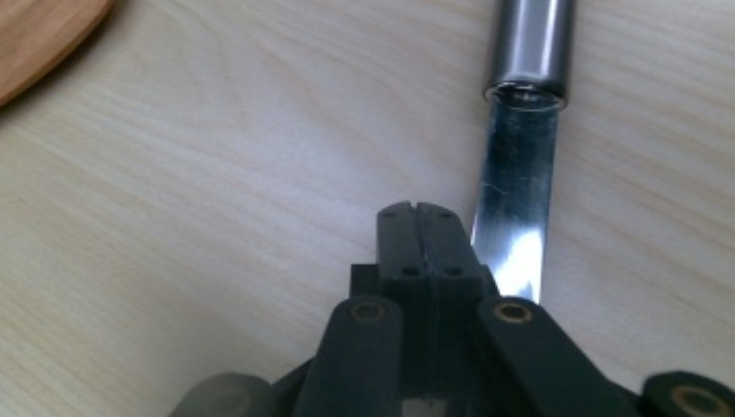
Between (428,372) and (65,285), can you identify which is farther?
(65,285)

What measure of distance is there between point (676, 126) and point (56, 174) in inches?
6.86

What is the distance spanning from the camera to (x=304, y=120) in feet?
0.425

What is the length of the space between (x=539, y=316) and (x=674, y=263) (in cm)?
6.3

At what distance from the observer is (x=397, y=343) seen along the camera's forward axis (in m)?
0.063

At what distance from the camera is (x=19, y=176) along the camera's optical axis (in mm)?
132

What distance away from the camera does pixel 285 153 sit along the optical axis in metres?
0.127

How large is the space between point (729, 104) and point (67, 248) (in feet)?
0.607

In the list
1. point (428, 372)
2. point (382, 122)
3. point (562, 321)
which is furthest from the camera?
point (382, 122)

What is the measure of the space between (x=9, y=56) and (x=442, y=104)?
0.132m

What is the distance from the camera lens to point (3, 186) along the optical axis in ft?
0.431

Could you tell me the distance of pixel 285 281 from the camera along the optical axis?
115mm

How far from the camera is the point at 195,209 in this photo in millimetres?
124

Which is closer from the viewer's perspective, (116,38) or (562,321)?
(562,321)

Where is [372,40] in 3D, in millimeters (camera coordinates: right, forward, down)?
(2, 136, -51)

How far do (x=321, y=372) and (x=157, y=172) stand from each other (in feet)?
0.310

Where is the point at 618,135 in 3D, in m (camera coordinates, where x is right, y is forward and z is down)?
(0.068, 0.120, -0.020)

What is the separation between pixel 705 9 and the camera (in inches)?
5.08

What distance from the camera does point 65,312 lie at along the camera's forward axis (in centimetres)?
11.8

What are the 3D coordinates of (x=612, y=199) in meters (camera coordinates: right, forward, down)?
(0.063, 0.114, -0.002)

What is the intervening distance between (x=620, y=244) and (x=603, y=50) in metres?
0.057

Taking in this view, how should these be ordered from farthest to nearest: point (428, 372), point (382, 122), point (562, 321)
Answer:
1. point (382, 122)
2. point (562, 321)
3. point (428, 372)

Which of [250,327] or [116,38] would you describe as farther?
[116,38]
